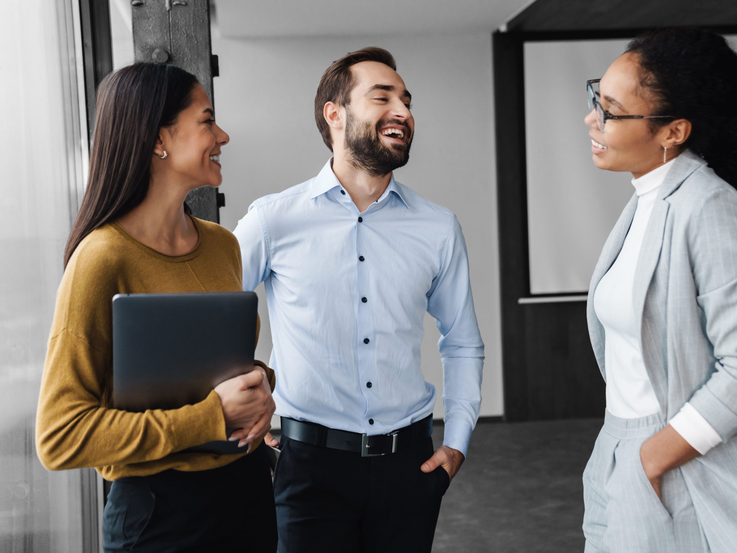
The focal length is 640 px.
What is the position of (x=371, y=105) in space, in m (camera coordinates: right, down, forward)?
(0.01, -0.47, 1.75)

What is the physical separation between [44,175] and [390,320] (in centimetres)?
120

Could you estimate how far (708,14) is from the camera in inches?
196

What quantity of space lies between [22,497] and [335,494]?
2.95 feet

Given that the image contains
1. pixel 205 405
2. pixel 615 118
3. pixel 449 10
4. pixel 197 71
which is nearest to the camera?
pixel 205 405

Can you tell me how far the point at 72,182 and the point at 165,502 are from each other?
1448mm

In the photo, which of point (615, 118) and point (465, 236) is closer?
point (615, 118)

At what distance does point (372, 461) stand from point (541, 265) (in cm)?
415

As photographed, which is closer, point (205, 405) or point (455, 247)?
point (205, 405)

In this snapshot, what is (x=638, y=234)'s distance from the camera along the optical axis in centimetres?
135

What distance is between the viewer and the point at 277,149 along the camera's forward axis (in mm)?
5443

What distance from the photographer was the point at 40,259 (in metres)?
2.02

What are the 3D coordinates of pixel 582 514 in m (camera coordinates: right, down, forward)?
(1.22, 1.36, 3.66)

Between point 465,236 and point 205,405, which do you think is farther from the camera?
point 465,236

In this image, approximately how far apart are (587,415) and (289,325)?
4.53m

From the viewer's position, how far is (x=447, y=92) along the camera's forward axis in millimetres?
5503

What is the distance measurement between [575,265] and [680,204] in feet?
14.5

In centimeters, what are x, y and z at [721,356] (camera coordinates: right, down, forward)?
(64, 15, 117)

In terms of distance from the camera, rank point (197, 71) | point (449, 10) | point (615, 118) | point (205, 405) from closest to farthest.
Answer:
point (205, 405) → point (615, 118) → point (197, 71) → point (449, 10)

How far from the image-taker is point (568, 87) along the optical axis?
17.6 feet

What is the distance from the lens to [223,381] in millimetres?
1154

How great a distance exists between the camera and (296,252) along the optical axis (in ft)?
5.74

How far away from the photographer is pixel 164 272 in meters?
1.20
